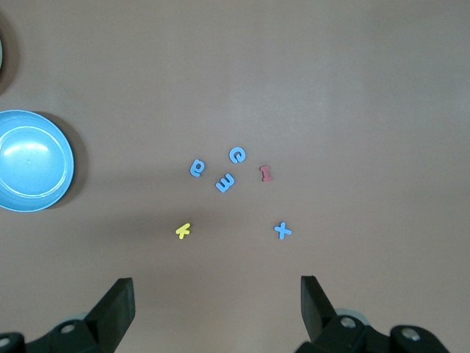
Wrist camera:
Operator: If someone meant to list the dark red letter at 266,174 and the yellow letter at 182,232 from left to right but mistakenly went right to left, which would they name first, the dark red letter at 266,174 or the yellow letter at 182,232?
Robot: the dark red letter
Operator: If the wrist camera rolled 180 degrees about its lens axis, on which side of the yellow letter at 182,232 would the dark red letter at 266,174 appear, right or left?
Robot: left
